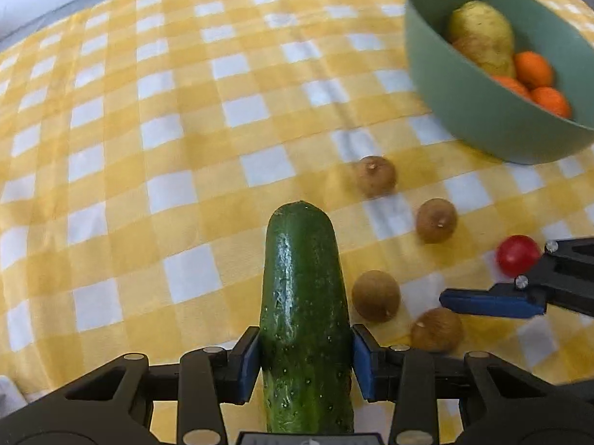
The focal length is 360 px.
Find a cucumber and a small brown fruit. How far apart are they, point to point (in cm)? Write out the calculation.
Cucumber: at (306, 341), depth ≈ 13.0 cm
Small brown fruit: at (376, 291), depth ≈ 17.8 cm
Offset across the image ≈ 3.7 cm
Depth offset = 17.8 − 13.0 = 4.8 cm
Distance = √(offset across the image² + depth offset²) = √(3.7² + 4.8²) = 6.1 cm
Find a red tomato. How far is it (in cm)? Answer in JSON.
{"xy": [516, 253], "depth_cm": 19.3}
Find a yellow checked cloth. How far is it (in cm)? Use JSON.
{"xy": [107, 172], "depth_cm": 22.0}
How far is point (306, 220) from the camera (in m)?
0.153
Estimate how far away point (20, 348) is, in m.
0.169
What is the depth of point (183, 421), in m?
0.066
